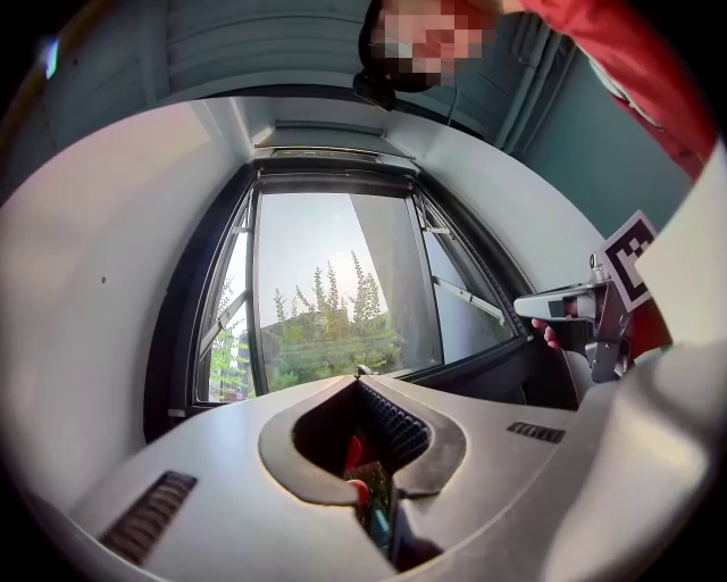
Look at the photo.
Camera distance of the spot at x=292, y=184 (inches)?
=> around 23.4 in
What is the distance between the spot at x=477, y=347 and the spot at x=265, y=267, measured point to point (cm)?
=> around 81.1 cm
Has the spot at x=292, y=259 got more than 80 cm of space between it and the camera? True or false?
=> false
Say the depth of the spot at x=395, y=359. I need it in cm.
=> around 62.1 cm
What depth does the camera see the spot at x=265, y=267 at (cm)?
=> around 54.6 cm
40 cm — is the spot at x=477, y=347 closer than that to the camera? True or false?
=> false
